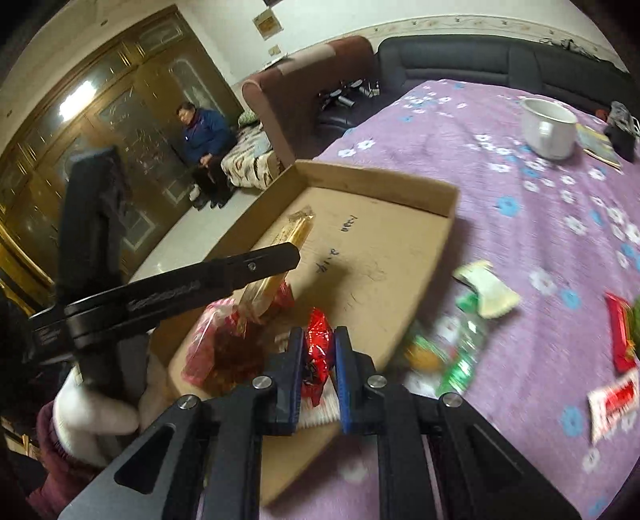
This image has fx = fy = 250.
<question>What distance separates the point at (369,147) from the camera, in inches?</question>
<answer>Roughly 12.4 in from the viewpoint.</answer>
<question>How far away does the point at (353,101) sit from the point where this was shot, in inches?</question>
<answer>I'd estimate 42.6 in.</answer>
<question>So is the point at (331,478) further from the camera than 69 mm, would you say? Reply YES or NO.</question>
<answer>YES</answer>
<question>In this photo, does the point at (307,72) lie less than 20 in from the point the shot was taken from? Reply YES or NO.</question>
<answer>NO</answer>
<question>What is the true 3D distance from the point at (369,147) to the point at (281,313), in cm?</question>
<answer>approx 25.9 cm</answer>
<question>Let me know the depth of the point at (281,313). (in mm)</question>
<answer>Somewhere near 209 mm.</answer>
